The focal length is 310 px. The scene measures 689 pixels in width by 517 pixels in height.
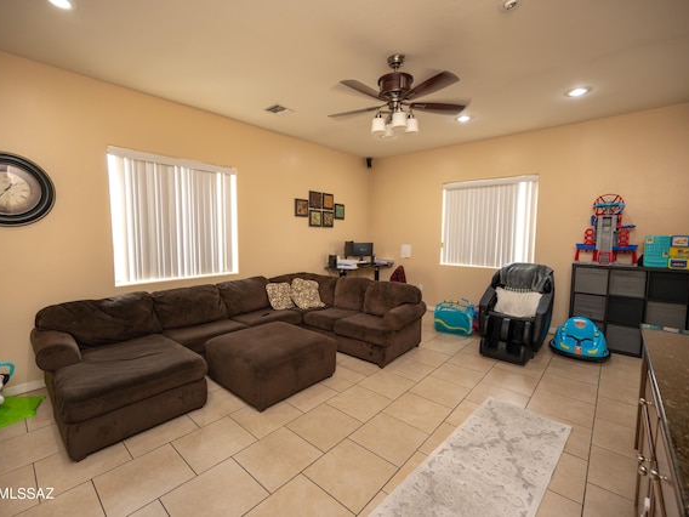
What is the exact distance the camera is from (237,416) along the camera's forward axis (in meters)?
2.46

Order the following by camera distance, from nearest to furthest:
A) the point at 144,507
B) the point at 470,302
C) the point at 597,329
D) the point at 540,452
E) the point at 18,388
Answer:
the point at 144,507 < the point at 540,452 < the point at 18,388 < the point at 597,329 < the point at 470,302

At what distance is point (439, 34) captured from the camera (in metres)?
2.26

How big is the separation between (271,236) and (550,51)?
3701 mm

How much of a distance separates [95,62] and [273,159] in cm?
224

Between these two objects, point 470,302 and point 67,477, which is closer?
point 67,477

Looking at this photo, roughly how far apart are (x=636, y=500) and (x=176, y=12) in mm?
3824

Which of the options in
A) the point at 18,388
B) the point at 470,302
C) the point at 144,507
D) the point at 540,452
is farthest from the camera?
the point at 470,302

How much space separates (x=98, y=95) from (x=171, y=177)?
0.96 metres

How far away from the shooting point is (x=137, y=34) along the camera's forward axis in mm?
2249

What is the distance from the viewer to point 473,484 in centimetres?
185

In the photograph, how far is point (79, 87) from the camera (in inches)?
112

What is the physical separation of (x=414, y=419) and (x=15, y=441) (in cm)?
288

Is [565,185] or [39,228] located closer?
[39,228]

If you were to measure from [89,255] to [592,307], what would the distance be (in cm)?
575

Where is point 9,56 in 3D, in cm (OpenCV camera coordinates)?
(-278, -168, 249)

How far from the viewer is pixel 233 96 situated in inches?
130

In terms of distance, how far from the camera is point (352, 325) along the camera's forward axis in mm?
3595

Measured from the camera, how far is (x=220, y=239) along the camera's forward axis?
161 inches

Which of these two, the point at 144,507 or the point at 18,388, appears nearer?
the point at 144,507

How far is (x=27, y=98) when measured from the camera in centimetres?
259

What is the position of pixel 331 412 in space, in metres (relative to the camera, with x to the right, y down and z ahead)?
(-0.11, 1.27, 2.55)

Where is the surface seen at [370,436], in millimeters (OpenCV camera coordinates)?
(187, 1298, 2261)
